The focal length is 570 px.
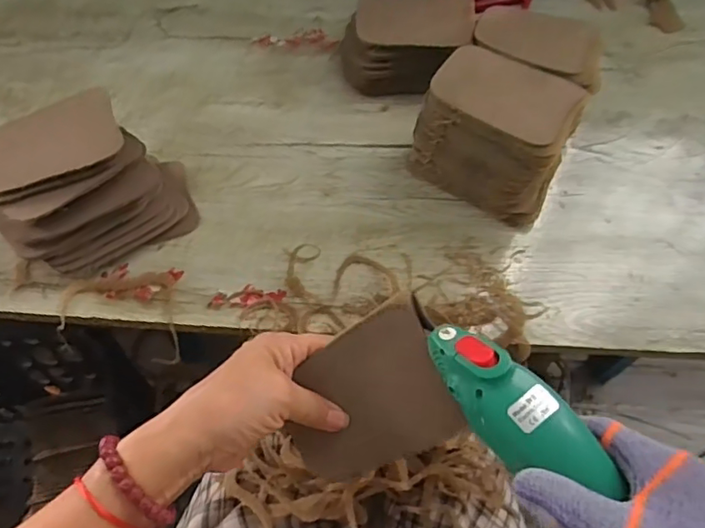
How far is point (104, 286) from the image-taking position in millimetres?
495

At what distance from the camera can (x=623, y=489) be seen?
28.7cm

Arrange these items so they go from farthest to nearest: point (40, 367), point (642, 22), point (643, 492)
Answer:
point (642, 22)
point (40, 367)
point (643, 492)

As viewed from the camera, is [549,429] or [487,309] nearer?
[549,429]

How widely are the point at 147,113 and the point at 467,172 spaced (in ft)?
1.130

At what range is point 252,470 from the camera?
42.2 centimetres

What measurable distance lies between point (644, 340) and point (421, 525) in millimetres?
245

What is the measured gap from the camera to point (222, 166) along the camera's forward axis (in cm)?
57.8

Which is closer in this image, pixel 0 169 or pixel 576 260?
pixel 0 169

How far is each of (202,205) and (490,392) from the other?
35.2 cm

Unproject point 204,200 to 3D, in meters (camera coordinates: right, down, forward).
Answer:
(-0.144, -0.062, 0.547)

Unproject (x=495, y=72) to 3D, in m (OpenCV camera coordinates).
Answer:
(0.124, -0.166, 0.503)

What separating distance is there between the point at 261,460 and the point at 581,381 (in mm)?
763

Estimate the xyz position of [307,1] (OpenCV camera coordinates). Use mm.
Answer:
(-57, -329, 717)

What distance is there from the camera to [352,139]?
608 mm

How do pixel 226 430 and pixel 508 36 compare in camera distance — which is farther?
pixel 508 36

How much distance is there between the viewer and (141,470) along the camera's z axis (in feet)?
0.950

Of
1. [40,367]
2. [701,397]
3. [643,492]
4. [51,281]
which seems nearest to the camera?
[643,492]

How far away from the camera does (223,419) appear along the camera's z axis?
310 millimetres

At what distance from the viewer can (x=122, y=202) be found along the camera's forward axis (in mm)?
484

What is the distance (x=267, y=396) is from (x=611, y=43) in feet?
2.047

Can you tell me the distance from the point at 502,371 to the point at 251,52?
521 mm

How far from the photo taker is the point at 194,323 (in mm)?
484
